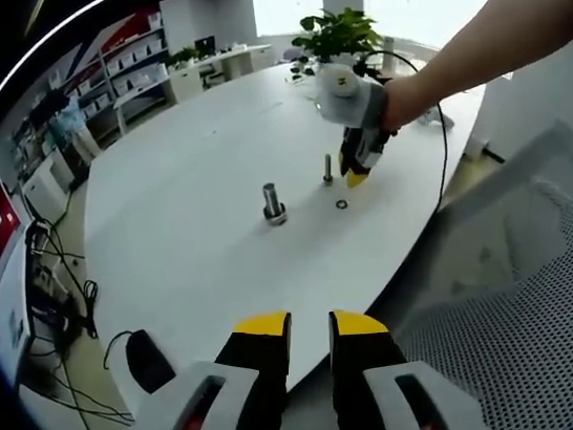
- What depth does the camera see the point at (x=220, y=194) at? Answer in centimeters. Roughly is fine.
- 42 centimeters from the camera.
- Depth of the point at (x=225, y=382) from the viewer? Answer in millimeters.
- 55 millimeters, roughly.
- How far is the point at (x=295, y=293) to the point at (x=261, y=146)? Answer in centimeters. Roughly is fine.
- Approximately 36 centimeters.
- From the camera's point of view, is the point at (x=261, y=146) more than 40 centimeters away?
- Yes.
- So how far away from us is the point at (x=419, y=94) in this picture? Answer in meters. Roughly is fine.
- It's about 0.21 meters away.
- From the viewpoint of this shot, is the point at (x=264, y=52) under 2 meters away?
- No.
